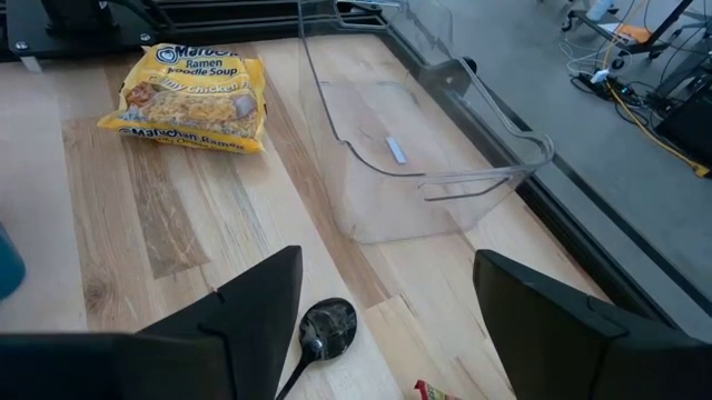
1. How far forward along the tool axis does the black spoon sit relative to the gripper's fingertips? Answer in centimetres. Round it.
12 cm
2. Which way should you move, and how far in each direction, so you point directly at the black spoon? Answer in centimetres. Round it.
left: 3 cm; down: 12 cm
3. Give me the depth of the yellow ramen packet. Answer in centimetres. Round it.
33 cm
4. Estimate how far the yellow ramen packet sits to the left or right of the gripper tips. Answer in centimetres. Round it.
left: 16 cm
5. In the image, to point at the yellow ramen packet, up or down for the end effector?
up
